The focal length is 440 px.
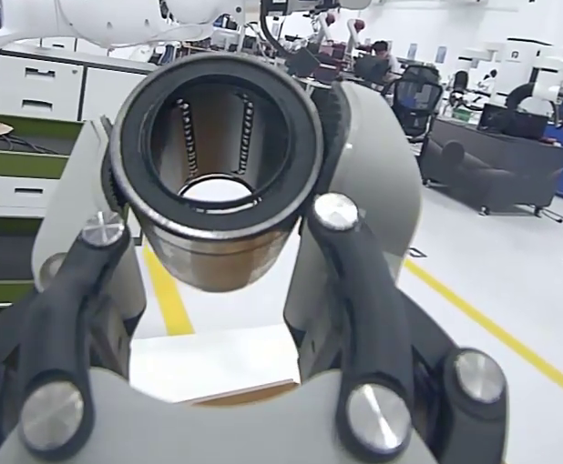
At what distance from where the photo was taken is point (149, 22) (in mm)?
499

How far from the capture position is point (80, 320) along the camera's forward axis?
75 millimetres

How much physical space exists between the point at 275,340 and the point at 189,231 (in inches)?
28.92

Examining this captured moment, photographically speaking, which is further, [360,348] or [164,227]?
[164,227]

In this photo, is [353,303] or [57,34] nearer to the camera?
[353,303]

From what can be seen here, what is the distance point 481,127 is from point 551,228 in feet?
2.907

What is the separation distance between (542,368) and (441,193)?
2.052 metres

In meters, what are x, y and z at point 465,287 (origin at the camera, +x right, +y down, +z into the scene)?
(0.893, 0.266, 2.354)

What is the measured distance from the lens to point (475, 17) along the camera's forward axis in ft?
18.327

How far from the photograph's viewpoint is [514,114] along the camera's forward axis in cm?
335.7

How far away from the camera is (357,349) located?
0.243ft

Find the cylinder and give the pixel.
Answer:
(220,172)

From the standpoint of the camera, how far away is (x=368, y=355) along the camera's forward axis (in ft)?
0.241

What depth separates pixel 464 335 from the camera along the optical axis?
200.3 cm

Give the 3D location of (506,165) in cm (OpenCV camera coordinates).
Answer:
(166.6, -48.9, 334.9)

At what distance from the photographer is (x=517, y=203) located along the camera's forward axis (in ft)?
11.675

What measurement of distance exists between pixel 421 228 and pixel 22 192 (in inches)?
91.46
